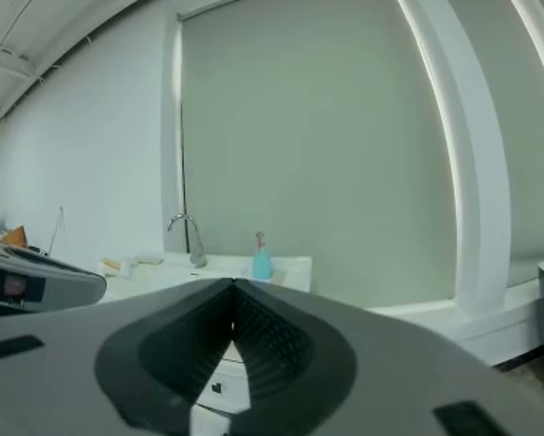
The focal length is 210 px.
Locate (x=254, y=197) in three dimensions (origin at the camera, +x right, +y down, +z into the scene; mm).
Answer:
(-95, -111, 1163)

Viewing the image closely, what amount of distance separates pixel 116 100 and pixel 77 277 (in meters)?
1.563

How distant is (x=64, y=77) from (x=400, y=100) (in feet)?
9.234

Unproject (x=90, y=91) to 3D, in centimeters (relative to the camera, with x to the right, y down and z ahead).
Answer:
(-143.3, -95.4, 114.7)

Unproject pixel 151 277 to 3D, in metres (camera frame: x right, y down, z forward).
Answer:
(-0.548, 0.294, 0.914)

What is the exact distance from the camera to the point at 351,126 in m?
1.010

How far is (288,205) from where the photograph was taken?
113.2cm

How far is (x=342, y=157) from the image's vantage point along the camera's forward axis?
3.421 ft

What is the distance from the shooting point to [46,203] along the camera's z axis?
1386mm

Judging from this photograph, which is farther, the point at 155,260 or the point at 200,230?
the point at 200,230

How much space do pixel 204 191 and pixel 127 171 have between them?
1.655 feet

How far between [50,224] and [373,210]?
2.532 metres

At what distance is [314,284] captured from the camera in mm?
1157

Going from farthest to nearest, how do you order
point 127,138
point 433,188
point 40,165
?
point 40,165
point 127,138
point 433,188

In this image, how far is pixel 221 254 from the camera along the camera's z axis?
1249mm

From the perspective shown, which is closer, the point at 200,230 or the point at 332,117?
the point at 332,117

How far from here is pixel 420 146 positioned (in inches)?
37.60

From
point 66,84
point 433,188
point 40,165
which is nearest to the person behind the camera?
point 433,188

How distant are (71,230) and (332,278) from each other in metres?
1.899

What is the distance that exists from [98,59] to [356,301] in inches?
99.15

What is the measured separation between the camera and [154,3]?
951mm

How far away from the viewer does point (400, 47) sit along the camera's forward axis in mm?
883

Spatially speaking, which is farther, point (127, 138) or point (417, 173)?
point (127, 138)
